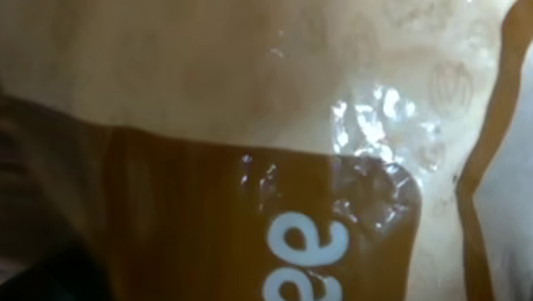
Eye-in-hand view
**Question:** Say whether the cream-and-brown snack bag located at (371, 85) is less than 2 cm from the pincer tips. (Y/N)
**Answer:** N.

